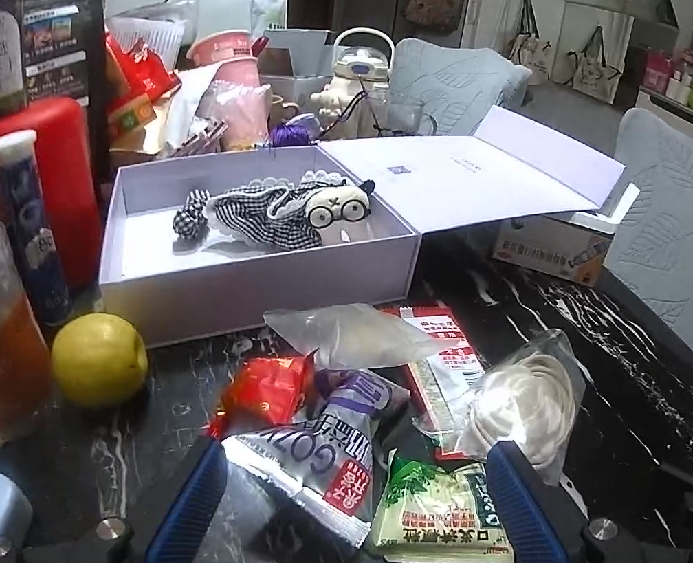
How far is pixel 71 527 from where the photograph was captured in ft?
0.498

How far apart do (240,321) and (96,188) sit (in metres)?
0.263

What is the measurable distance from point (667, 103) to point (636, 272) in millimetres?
1320

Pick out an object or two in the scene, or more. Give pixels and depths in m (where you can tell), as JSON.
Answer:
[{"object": "checkered soft doll", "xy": [280, 211], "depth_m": 0.335}, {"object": "yellow fruit", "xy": [99, 359], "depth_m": 0.193}, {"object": "open lilac box", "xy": [258, 276], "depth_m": 0.267}, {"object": "green packet", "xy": [443, 511], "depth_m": 0.177}, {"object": "clear bag", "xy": [354, 335]}, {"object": "silver-purple pouch", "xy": [327, 448], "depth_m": 0.157}]

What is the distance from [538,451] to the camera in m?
0.196

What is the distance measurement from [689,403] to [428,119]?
472 millimetres

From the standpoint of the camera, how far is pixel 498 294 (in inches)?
14.16

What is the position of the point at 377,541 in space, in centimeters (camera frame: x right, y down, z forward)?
(1.4, 11.7, 16.4)

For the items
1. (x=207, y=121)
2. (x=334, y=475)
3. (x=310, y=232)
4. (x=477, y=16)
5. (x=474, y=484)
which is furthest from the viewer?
(x=477, y=16)

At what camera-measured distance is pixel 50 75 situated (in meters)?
0.292

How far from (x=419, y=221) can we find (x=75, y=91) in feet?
1.147

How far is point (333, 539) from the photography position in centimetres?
17.3

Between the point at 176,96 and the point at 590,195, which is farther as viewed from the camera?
the point at 176,96

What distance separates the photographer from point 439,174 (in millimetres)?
395

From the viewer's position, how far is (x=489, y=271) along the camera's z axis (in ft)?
1.280

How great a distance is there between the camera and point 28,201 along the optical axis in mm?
215

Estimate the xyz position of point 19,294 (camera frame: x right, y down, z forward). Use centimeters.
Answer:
(-18.2, 0.1, 18.4)
